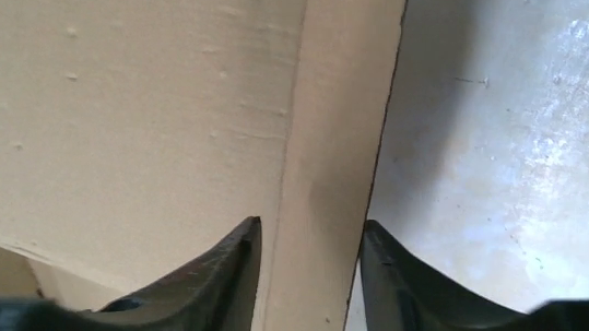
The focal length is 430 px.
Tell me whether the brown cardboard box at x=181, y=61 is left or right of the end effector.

left

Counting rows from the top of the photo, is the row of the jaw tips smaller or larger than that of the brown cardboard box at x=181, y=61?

larger

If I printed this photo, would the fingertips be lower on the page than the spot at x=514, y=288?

no

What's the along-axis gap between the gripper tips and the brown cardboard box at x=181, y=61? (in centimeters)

about 7.2 cm

